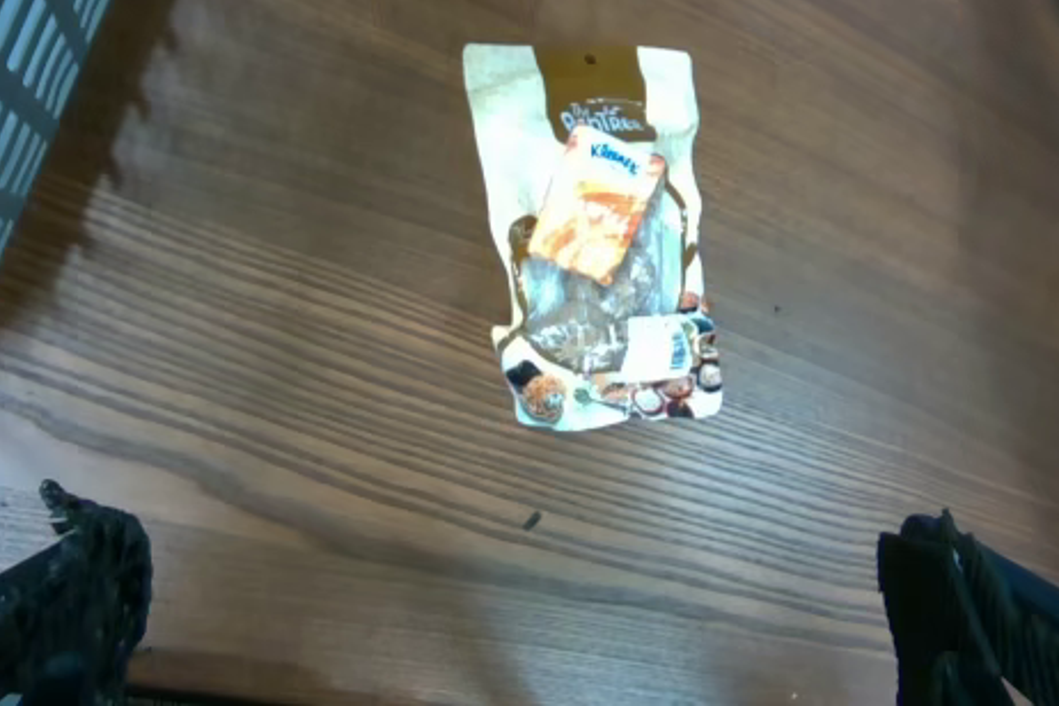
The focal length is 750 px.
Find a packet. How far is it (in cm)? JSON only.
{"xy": [581, 111], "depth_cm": 42.5}
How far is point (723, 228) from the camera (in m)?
0.487
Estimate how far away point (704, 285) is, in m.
0.481
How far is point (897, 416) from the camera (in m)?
0.537
